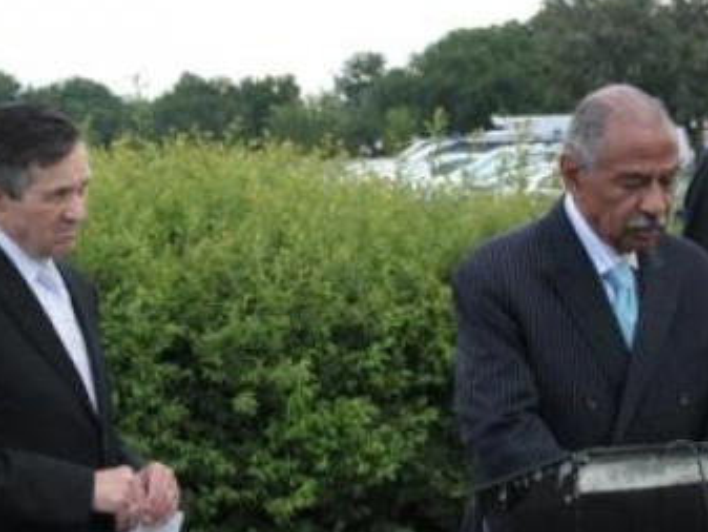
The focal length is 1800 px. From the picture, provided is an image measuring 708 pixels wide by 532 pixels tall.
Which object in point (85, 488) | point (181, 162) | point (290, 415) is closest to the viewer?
point (85, 488)

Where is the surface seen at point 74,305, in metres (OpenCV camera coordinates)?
(-0.63, 0.09, 4.04)

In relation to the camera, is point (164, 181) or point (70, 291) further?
point (164, 181)

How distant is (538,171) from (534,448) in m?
5.89

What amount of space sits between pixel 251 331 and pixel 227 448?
0.54 metres

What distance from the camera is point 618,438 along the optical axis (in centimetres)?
345

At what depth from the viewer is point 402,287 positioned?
760cm

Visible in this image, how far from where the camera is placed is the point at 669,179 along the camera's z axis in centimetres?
347

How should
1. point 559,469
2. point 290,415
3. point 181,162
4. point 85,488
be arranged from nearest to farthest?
point 559,469 → point 85,488 → point 290,415 → point 181,162

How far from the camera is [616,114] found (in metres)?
3.43

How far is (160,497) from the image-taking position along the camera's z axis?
3.86 m

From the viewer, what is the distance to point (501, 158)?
901cm

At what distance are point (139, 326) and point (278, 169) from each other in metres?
1.83

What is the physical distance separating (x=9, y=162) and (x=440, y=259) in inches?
160

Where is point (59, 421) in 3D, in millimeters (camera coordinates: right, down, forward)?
(-630, 333, 3837)

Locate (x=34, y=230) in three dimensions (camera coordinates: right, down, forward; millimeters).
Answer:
(-684, -76, 3829)

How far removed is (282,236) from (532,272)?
169 inches

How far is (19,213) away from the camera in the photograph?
3825 mm

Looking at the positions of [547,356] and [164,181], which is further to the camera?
[164,181]

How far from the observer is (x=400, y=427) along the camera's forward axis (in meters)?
7.46

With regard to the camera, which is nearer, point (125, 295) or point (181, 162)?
point (125, 295)

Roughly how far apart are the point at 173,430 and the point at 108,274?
699 mm

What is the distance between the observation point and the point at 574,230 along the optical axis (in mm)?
3586
